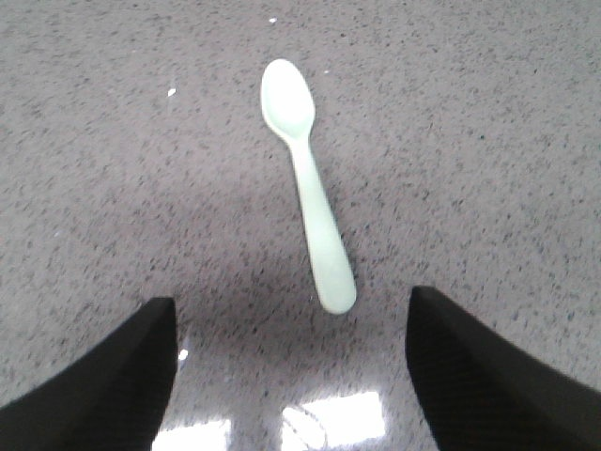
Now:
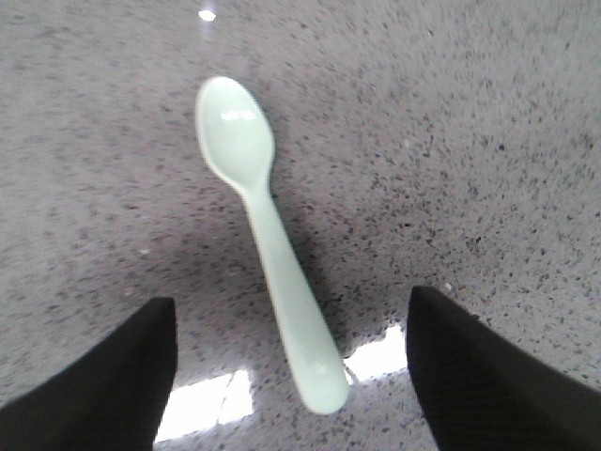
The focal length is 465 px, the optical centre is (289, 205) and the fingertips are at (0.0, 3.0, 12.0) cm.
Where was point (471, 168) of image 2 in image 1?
[459, 149]
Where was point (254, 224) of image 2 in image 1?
[295, 164]
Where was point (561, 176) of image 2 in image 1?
[525, 162]
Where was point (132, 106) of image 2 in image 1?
[212, 76]
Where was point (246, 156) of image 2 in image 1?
[294, 116]
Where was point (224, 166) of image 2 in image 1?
[277, 122]
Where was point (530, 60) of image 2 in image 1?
[507, 77]
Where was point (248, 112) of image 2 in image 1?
[298, 85]
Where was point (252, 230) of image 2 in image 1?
[294, 168]
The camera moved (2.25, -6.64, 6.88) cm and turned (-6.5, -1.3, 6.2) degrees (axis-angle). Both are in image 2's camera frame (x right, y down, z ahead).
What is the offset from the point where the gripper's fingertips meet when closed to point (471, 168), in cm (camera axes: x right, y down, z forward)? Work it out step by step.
Same point in image 1: (459, 149)
Lens distortion: small
Without the rotation = (459, 149) rotated by (6.5, 1.3, -6.2) degrees = (465, 74)
Shift in y = 74 - 168 = -94 px
Pixels from centre = 74 - 205 = -131 px
Depth = (focal length · move down - pixels from centre · move ahead) / shift = (465 · (-6.64) - (-131) · 6.88) / (-94) = (-3087.6 - (-901.28)) / (-94) = -2186.32 / (-94) = 23.3 cm
Right of the camera = (x - centre x) · depth / focal length = (471 - 289) · 23.3 / 465 = 9.1 cm
Down from the camera = (y - centre y) · depth / focal length = (168 - 205) · 23.3 / 465 = -1.9 cm
Offset = (right, down, depth) - fingertips = (9.1, -1.9, 23.3) - (0.0, 3.0, 12.0) = (9.1, -4.9, 11.3) cm
If I closed now, would that point be between the fingertips? no
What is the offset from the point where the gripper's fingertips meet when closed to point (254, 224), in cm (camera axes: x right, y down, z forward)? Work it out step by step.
Same point in image 1: (295, 164)
Lens distortion: small
Without the rotation = (295, 164) rotated by (6.5, 1.3, -6.2) degrees = (298, 109)
Shift in y = 109 - 224 = -115 px
Pixels from centre = 109 - 205 = -96 px
Depth = (focal length · move down - pixels from centre · move ahead) / shift = (465 · (-6.64) - (-96) · 6.88) / (-115) = (-3087.6 - (-660.48)) / (-115) = -2427.12 / (-115) = 21.1 cm
Right of the camera = (x - centre x) · depth / focal length = (254 - 289) · 21.1 / 465 = -1.6 cm
Down from the camera = (y - centre y) · depth / focal length = (224 - 205) · 21.1 / 465 = 0.9 cm
Offset = (right, down, depth) - fingertips = (-1.6, 0.9, 21.1) - (0.0, 3.0, 12.0) = (-1.6, -2.1, 9.1) cm
If I closed now, would that point be between the fingertips? no
